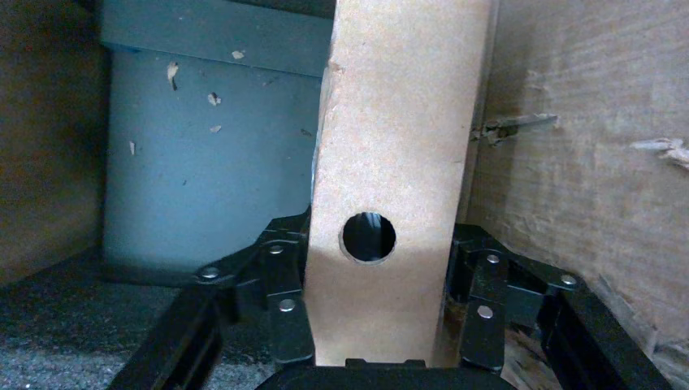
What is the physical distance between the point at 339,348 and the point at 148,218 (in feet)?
0.70

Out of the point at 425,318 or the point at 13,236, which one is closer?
the point at 425,318

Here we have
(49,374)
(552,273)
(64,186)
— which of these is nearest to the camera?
(552,273)

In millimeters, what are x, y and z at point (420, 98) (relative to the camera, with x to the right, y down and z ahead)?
(24, -33, 116)

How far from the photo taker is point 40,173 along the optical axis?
0.23 m

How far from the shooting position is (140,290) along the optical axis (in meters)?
0.26

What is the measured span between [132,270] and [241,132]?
0.465 ft

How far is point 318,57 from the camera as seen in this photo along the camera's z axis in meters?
0.24

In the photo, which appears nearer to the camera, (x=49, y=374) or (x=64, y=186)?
(x=49, y=374)

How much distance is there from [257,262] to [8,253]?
0.21 meters

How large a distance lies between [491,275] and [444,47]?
0.07 metres

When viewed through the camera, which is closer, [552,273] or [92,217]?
[552,273]

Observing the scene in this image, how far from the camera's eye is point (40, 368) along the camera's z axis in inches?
7.20

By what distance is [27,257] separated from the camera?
0.23 m

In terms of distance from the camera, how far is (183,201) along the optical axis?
0.27m

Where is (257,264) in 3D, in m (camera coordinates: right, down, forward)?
(-0.029, 0.021, 0.114)

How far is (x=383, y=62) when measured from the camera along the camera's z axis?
11.5cm

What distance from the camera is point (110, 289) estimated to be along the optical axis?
9.94 inches

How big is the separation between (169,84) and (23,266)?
15.4 cm

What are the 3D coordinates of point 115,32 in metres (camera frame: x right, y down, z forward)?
(-0.151, -0.109, 0.230)

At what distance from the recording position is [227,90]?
25.5cm

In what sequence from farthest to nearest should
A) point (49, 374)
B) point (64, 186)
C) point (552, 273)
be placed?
point (64, 186) → point (49, 374) → point (552, 273)

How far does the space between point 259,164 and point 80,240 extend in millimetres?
145
